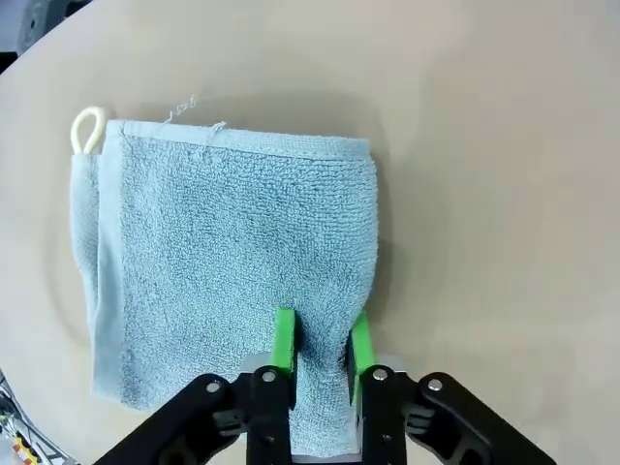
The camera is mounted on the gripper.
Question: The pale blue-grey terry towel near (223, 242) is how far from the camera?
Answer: Around 157mm.

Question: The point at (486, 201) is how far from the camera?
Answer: Around 127mm.

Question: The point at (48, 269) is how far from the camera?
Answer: Around 253mm.

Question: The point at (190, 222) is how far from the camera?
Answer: Around 160mm.

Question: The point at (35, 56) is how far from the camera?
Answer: Around 192mm.

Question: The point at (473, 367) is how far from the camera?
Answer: Around 149mm.

